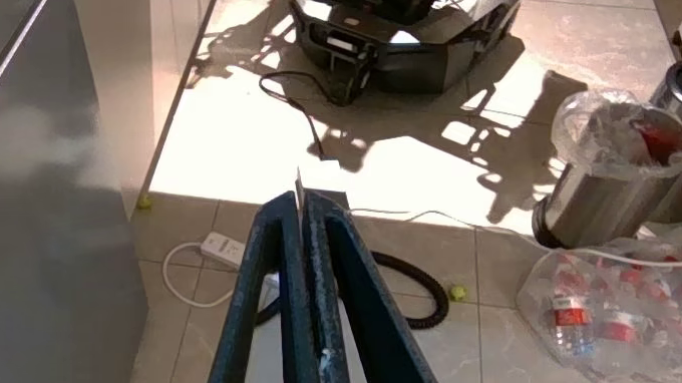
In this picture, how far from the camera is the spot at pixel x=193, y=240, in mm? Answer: 1395 mm, roughly.
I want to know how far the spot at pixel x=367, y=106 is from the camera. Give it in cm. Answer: 173.5 cm or so.
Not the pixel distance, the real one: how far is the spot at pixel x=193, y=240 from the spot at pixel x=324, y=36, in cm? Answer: About 59.3 cm.
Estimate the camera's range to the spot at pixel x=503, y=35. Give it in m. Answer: 1.993 m, roughly.
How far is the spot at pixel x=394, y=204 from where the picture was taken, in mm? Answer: Its depth is about 1523 mm.
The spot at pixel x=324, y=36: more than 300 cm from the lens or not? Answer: Nope
